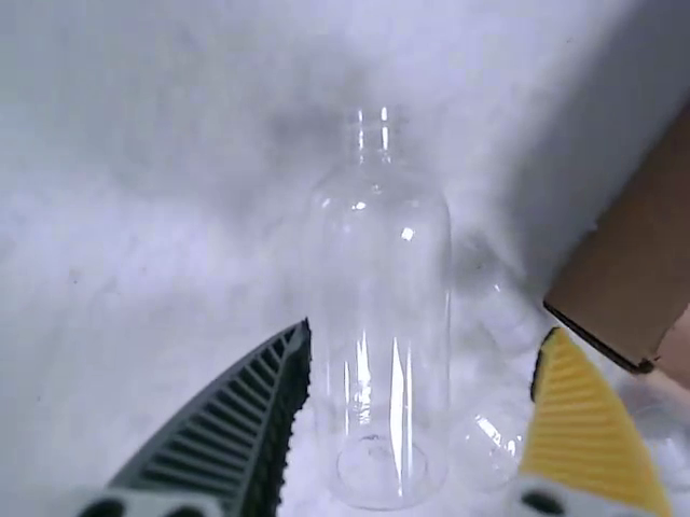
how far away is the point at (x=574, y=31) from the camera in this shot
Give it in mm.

146 mm from the camera.

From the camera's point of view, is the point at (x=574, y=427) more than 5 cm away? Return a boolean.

true

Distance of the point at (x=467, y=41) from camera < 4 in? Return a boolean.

false

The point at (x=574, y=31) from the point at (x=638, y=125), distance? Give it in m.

Around 0.037 m.

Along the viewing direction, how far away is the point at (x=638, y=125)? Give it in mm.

Roughly 155 mm.

